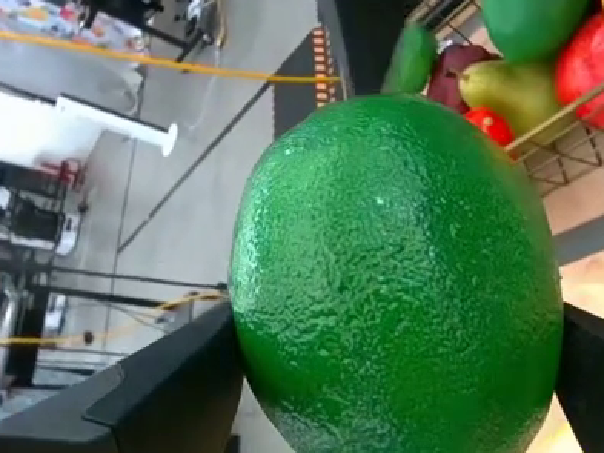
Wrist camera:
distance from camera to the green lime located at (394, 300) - 8 cm
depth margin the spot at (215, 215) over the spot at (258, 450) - 111 cm
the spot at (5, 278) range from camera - 257 cm
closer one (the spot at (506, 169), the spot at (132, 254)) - the spot at (506, 169)
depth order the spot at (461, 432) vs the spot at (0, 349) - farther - the spot at (0, 349)
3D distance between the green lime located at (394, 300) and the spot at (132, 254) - 487 cm
